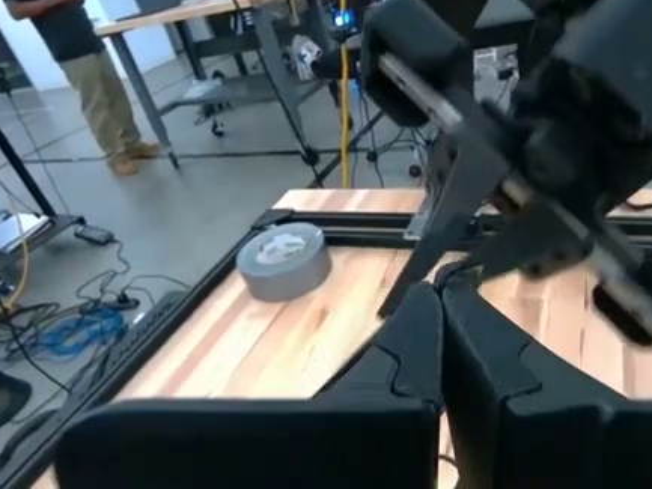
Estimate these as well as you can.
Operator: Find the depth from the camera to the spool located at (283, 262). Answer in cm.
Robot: approx. 71.0 centimeters
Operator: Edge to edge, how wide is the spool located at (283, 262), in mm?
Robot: approx. 126 millimeters
